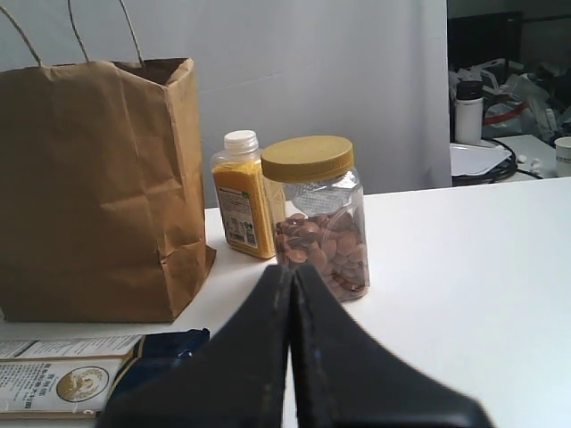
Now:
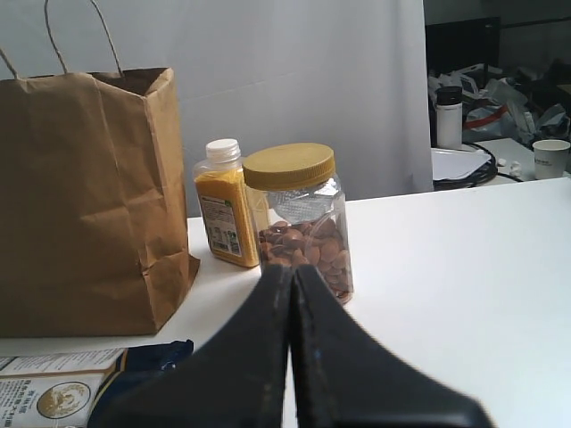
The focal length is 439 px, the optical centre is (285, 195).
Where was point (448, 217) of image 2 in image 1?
[467, 213]
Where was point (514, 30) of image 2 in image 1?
[537, 25]
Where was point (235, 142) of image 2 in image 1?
[252, 133]
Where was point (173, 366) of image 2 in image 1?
[189, 354]
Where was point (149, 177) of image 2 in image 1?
[168, 167]
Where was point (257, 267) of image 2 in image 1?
[273, 258]
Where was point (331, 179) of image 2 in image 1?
[349, 172]
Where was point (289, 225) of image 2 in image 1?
[306, 217]
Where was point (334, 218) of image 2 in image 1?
[351, 212]
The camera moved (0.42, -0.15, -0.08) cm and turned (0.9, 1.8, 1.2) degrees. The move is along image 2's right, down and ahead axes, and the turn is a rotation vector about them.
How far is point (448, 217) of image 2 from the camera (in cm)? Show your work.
In image 1: (467, 213)
Lens distortion: small
Without the rotation = (467, 213) rotated by (-0.9, -1.8, -1.2) degrees = (452, 216)
Disparity in x = 452 - 448 = 4 px, too small to triangulate
Depth by eye ≈ 60.4 cm
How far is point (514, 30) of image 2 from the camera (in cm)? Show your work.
In image 1: (537, 25)
Lens distortion: small
Without the rotation = (537, 25) rotated by (-0.9, -1.8, -1.2) degrees = (514, 31)
Disparity in y = 31 - 30 = 1 px, too small to triangulate
Depth by eye ≈ 316.1 cm
